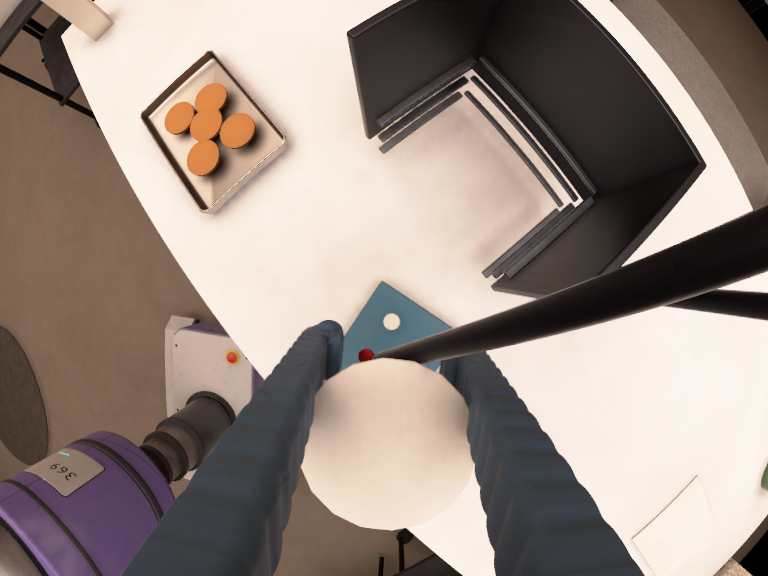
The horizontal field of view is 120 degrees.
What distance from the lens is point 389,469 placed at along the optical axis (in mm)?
182

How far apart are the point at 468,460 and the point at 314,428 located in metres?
0.086

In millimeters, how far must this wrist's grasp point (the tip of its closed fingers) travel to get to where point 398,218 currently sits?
213

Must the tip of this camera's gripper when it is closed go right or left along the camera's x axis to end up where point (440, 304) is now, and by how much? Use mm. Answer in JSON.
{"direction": "right", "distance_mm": 64}

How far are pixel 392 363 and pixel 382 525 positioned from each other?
9.2 centimetres

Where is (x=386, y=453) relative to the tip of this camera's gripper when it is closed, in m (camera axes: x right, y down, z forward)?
(-0.005, 0.032, -0.113)

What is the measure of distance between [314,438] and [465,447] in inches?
3.25

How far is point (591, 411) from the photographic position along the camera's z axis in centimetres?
46.1

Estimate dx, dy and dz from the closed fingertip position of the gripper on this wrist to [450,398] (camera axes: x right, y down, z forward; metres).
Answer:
(0.030, 0.004, -0.105)

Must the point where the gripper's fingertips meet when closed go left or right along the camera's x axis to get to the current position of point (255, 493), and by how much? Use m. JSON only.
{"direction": "left", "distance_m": 0.037}

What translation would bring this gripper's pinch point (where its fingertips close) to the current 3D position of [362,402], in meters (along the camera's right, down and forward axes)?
(-0.018, 0.005, -0.106)

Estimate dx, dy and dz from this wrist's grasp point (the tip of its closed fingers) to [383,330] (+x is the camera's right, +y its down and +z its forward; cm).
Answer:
(-0.7, -0.5, 15.1)

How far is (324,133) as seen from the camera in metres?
0.452

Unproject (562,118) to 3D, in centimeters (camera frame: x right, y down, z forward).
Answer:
(17.5, -16.6, 30.4)

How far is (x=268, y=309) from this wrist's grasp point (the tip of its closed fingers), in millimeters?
229

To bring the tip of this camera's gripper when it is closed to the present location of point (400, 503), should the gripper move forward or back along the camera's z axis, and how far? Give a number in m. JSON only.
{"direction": "back", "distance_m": 0.121}

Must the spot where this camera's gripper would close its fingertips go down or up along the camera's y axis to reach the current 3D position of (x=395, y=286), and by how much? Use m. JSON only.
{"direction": "up", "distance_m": 0.058}

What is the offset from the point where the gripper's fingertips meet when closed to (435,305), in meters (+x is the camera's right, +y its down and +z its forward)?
(0.058, -0.035, 0.161)

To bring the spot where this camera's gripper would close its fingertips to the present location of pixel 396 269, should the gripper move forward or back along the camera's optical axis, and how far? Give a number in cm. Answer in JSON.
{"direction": "forward", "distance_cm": 16.0}

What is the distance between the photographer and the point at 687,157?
7.70 inches
